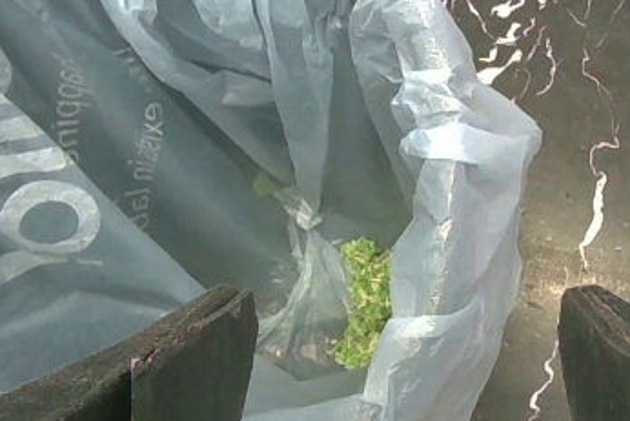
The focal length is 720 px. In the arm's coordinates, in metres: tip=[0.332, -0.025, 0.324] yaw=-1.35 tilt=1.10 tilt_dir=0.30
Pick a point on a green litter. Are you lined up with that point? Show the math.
Green litter: pixel (370, 265)
Going straight down, the gripper lands at: (410, 303)
Error right in the picture ≈ -0.062 m
Error up in the picture ≈ 0.045 m
Picture right, in the arm's axes = (cos(yaw), sin(yaw)) = (cos(-1.35), sin(-1.35)) = (0.219, -0.976)
Picture up, in the arm's axes = (-sin(yaw), cos(yaw)) = (0.976, 0.219)
Move = error right * picture right + error up * picture up = -0.062 * (0.219, -0.976) + 0.045 * (0.976, 0.219) = (0.030, 0.070) m
New position = tip + move = (0.332, -0.025) + (0.030, 0.070) = (0.362, 0.045) m
Length of the move = sqrt(0.030^2 + 0.070^2) = 0.076 m
Lined up (within 0.02 m)? 0.076 >= 0.02, so no
